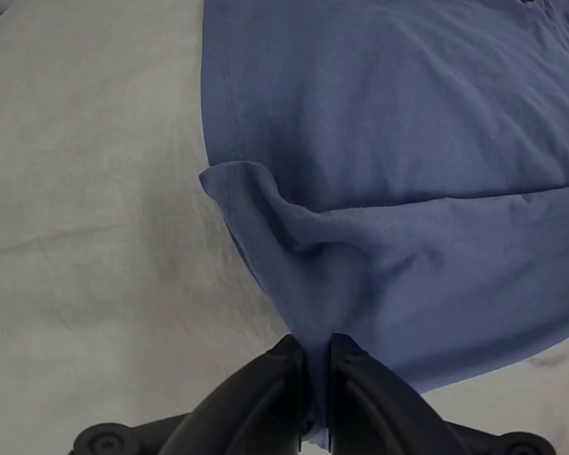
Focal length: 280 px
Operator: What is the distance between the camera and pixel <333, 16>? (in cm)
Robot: Close to 19.2 centimeters.
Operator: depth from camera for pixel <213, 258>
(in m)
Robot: That's 0.150 meters.
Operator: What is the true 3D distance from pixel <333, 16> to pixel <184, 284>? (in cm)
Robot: That's roughly 23.2 centimeters.
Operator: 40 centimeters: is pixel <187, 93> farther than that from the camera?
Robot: no
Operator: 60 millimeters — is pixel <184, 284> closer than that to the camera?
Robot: no
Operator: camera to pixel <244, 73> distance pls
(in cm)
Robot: 17.9 centimeters, roughly.
